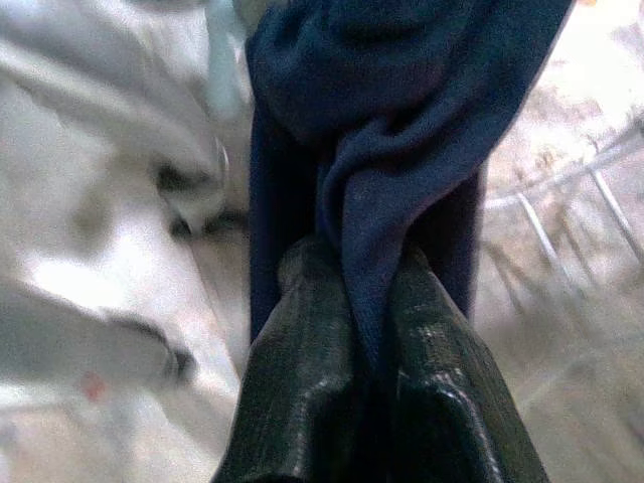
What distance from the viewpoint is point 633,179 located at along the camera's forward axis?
1043mm

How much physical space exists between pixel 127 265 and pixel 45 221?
20.2 cm

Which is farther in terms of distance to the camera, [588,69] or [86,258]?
[588,69]

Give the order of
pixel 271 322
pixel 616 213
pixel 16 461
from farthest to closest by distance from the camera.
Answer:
pixel 616 213 → pixel 16 461 → pixel 271 322

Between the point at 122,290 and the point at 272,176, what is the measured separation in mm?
833

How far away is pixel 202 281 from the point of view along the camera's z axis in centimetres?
84.1

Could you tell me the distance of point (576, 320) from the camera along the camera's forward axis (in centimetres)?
92.3

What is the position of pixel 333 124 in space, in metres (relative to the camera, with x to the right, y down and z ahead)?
(0.003, -0.022, 0.079)

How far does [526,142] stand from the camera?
3.430ft

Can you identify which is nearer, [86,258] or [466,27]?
[466,27]

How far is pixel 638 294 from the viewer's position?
960mm

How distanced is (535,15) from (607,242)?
112.9cm

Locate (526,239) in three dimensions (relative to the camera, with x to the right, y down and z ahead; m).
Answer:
(0.487, 0.006, 0.961)

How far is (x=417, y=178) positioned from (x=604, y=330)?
108.2cm

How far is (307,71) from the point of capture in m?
0.08

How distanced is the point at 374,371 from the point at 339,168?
0.116 ft

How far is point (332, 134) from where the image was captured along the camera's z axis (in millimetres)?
82

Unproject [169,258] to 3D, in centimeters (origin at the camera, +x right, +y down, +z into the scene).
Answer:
(-31.4, 4.3, 85.1)

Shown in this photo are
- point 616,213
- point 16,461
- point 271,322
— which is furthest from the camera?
point 616,213

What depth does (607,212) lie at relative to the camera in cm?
101.2

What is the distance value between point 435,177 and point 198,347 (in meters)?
0.81

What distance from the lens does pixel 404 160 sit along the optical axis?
0.07 meters

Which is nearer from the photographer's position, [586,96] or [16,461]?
[16,461]
